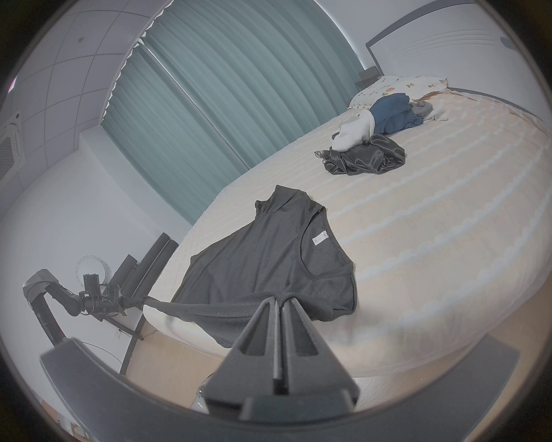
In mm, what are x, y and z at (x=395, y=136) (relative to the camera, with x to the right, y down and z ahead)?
(387, -272, 360)

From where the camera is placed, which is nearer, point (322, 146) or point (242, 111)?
point (322, 146)

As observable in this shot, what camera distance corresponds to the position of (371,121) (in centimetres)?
34.1

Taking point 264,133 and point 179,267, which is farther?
point 264,133

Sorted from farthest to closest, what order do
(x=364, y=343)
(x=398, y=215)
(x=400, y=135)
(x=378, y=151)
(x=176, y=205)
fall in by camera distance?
1. (x=176, y=205)
2. (x=400, y=135)
3. (x=378, y=151)
4. (x=398, y=215)
5. (x=364, y=343)

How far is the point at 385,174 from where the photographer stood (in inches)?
11.54

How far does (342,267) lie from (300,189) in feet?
1.101

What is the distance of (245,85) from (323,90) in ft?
2.602

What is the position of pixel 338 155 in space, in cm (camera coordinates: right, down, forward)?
(18.6, -19.2, 39.8)

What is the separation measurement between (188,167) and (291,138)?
1.461 m

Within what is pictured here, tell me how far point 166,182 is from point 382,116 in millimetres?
2710

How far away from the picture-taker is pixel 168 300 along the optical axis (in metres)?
0.512

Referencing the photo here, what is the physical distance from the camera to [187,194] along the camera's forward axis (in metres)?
2.182

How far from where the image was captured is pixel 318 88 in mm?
1159

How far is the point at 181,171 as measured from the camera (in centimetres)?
191.8

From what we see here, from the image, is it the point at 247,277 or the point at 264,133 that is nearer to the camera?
the point at 247,277

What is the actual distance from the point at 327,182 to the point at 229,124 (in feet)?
5.227

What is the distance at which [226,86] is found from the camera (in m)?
1.198

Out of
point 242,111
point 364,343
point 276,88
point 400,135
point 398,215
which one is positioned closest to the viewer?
point 364,343

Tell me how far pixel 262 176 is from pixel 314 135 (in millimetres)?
481

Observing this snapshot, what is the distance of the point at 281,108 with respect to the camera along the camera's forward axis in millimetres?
1333

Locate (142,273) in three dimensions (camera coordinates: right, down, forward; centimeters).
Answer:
(-190.5, 74.7, 161.9)

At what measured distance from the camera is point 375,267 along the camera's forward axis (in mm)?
184
